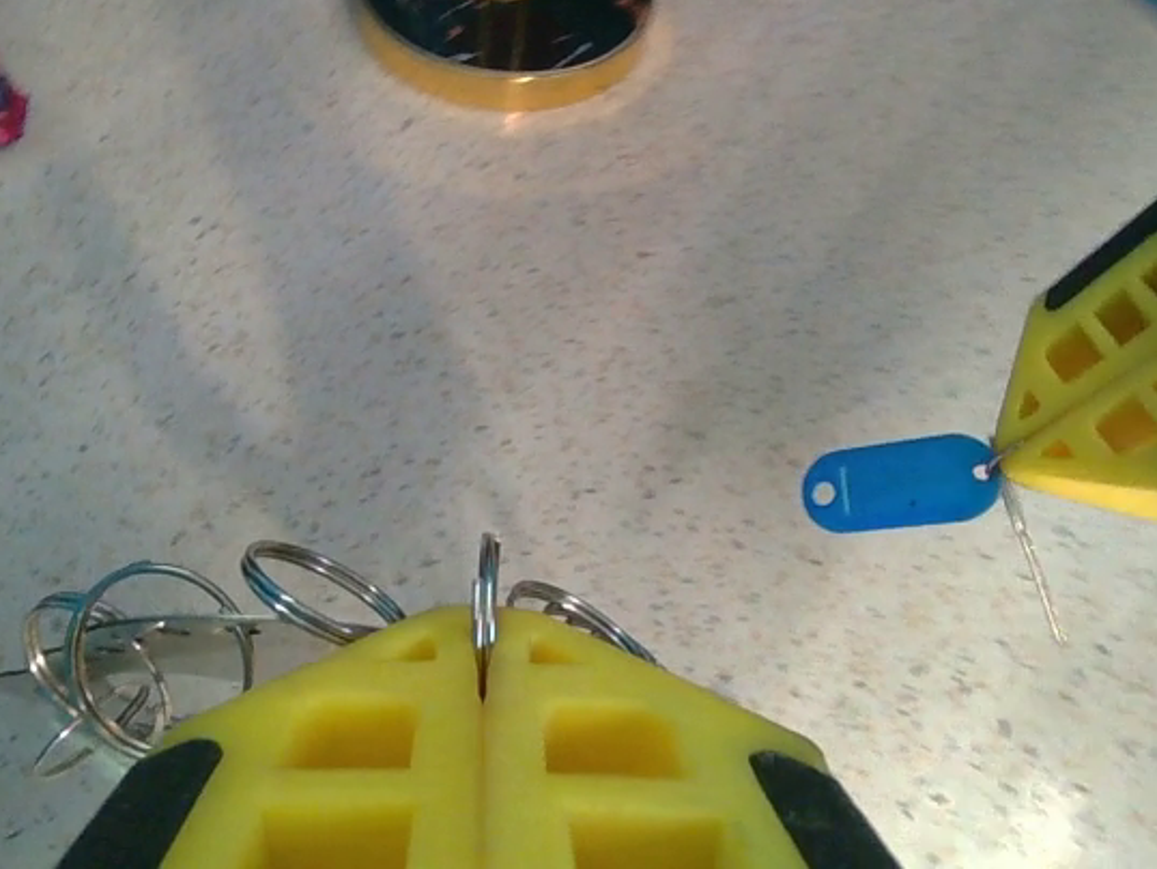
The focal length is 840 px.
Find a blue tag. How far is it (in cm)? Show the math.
Location: (930, 480)
Edge pixels: (805, 499), (997, 471)
Span in pixels = sqrt((997 - 805)^2 + (499 - 471)^2) = 194 px
True span: about 4.7 cm
Distance = focal length * true span / span in pixels = 840 * 4.7 / 194 = 20.4 cm
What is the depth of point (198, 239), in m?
0.35
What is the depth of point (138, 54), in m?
0.41
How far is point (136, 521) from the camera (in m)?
0.28
